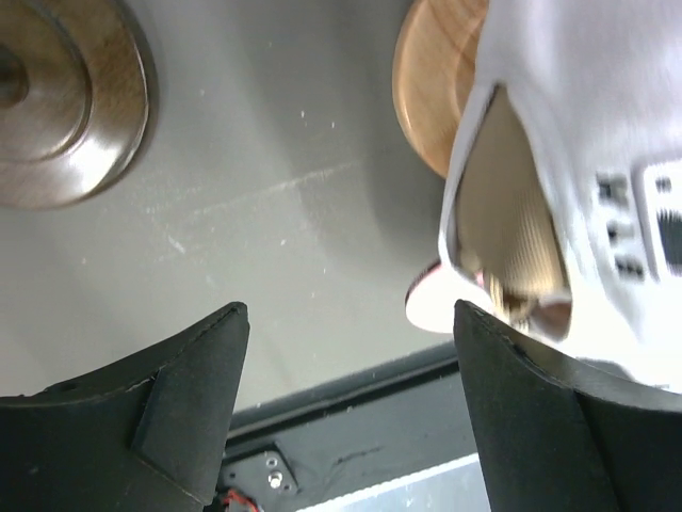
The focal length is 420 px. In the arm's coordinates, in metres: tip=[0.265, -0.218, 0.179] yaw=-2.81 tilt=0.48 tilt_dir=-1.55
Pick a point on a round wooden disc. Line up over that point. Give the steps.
Round wooden disc: at (434, 58)
Spot straight below the gripper: (314, 192)
Error right in the image: about 0.077 m
Error up in the image: about 0.087 m
Image right, in the arm's axes = (cos(yaw), sin(yaw)) = (cos(-2.81), sin(-2.81)) = (-0.946, -0.326)
Image up, in the arm's axes = (-sin(yaw), cos(yaw)) = (0.326, -0.946)
Move = error right * image right + error up * image up = 0.077 * (-0.946, -0.326) + 0.087 * (0.326, -0.946) = (-0.044, -0.107) m
Goal = tip + move = (0.265, -0.218) + (-0.044, -0.107) = (0.221, -0.325) m
Distance to move = sqrt((-0.044)^2 + (-0.107)^2) = 0.116 m
Lined up before the move (within 0.02 m)? 0.116 >= 0.02, so no
